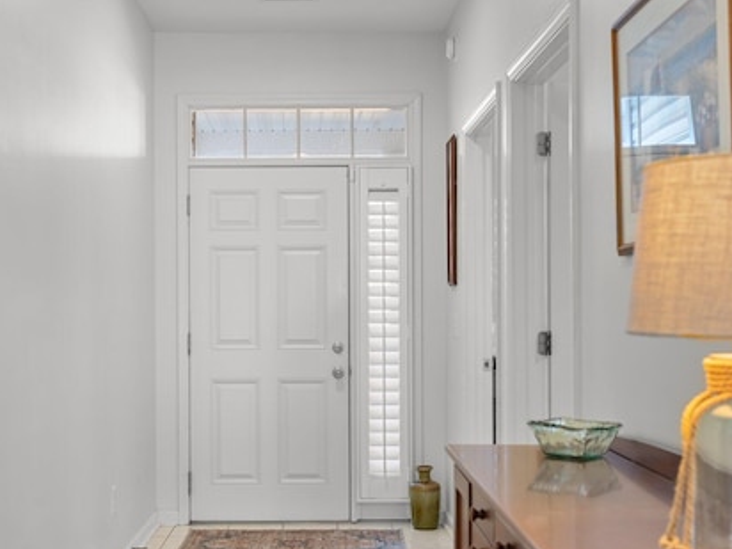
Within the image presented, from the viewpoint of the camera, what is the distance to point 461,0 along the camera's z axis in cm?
487

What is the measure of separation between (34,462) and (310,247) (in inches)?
104

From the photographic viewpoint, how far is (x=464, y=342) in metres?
4.72

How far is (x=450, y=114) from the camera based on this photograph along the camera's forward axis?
528 centimetres

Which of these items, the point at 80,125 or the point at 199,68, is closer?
the point at 80,125

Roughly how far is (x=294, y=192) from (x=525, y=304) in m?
2.09

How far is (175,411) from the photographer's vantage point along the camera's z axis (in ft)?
17.4

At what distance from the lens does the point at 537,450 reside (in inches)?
87.5

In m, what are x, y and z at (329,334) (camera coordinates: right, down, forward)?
(-0.20, 0.33, 5.41)

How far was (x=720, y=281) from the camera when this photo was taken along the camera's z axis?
1216 millimetres

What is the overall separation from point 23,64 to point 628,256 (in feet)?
5.97

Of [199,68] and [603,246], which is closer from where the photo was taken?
[603,246]

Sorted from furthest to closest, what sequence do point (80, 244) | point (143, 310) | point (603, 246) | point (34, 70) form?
point (143, 310), point (80, 244), point (34, 70), point (603, 246)

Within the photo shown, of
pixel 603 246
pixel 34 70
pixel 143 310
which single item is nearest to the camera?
pixel 603 246

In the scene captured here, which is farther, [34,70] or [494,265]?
[494,265]

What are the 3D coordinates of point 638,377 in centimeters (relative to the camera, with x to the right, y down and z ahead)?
(61, 23, 226)

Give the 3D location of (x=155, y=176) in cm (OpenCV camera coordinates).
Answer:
(-114, -53, 530)

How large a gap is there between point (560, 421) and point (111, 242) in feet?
8.07

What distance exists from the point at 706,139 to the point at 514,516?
0.84 metres

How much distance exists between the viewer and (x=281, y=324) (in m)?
5.39

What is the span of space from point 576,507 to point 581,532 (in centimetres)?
17

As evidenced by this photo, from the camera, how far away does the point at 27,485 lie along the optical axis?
2.89 meters

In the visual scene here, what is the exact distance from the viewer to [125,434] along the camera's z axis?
14.5 ft
